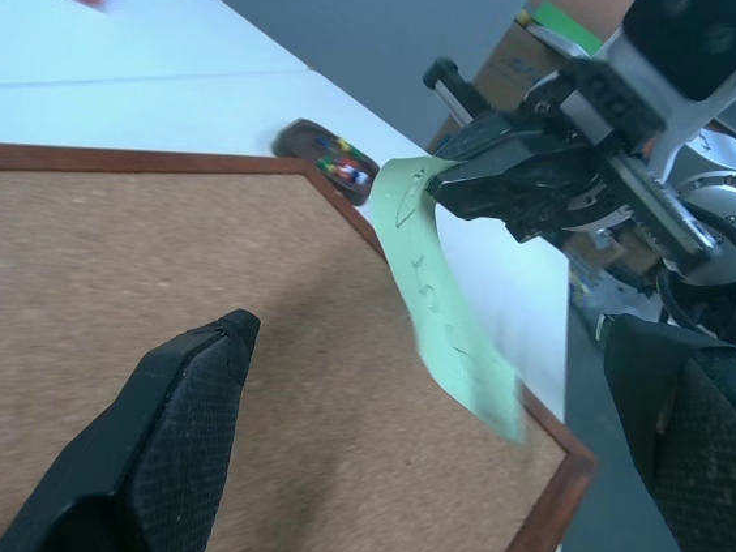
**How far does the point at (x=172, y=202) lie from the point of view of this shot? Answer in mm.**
approximately 285 mm

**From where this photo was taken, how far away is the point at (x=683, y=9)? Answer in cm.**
approximately 14.9 cm

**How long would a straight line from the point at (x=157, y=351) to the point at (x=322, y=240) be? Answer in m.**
approximately 0.273 m

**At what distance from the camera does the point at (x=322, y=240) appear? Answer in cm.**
approximately 34.7 cm

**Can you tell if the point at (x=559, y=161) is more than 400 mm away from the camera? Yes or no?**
no

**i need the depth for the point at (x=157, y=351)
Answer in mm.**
approximately 77 mm

